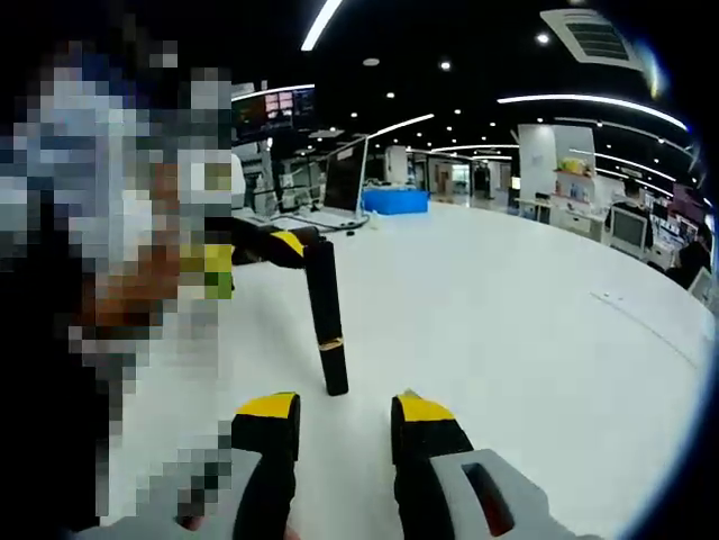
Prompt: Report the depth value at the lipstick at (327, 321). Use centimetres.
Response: ~13.1 cm.

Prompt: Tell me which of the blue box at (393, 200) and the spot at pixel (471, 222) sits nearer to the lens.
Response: The spot at pixel (471, 222).

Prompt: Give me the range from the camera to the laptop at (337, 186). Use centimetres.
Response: ~79.3 cm.

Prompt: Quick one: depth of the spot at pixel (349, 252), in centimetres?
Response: ~46.0 cm.

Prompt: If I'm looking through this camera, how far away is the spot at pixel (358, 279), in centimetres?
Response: ~33.8 cm.

